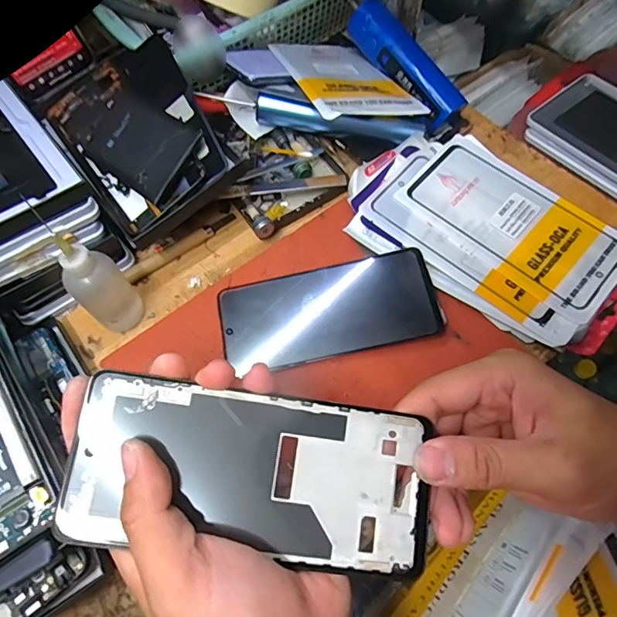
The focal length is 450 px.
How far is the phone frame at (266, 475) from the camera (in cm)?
21.0
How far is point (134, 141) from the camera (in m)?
0.355
